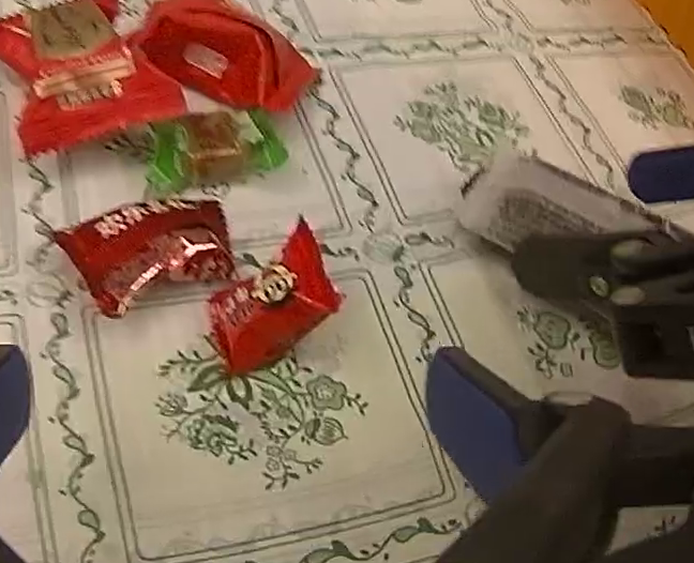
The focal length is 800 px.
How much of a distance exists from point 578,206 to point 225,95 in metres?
0.120

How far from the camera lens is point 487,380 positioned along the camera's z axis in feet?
0.402

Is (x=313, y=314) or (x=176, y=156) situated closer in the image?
(x=313, y=314)

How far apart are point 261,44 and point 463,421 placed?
165 mm

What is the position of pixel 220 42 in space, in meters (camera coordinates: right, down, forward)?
(-0.041, -0.078, 0.250)

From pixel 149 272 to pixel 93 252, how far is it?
1.6 cm

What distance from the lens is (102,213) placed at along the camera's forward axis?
21.1cm

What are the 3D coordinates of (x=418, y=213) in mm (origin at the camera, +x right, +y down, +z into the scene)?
(23, -21, 256)

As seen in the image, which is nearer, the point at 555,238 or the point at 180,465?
the point at 180,465

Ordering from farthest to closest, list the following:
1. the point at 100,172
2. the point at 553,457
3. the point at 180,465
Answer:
the point at 100,172 → the point at 180,465 → the point at 553,457

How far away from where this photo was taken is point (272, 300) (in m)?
0.199

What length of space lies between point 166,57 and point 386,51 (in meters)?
0.088

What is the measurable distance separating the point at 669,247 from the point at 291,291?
93mm

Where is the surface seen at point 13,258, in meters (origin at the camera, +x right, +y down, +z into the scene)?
(-0.092, -0.005, 0.210)

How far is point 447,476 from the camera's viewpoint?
207mm

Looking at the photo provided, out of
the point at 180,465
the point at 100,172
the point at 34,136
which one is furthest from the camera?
the point at 100,172

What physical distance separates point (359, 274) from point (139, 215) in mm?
67

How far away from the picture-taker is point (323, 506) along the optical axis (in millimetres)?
195

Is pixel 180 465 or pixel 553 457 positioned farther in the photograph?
pixel 180 465

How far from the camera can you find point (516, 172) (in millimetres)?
249

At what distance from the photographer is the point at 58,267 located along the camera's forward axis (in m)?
0.212

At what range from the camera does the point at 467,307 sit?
0.239 metres

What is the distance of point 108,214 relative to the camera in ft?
0.694
